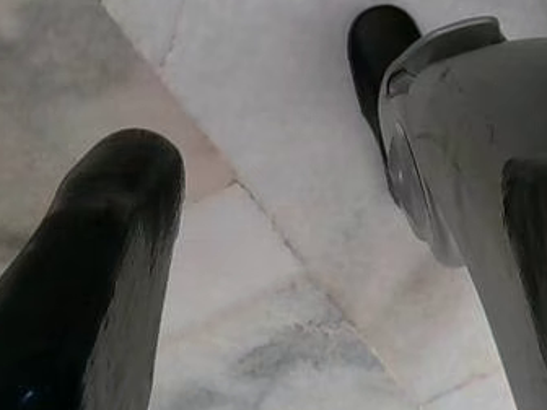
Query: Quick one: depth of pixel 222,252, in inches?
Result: About 26.2in
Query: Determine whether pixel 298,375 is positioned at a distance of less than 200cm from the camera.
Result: Yes
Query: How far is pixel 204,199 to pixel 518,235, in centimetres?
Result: About 56.4cm
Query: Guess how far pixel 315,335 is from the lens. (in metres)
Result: About 0.682m
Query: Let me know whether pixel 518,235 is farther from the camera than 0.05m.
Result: Yes
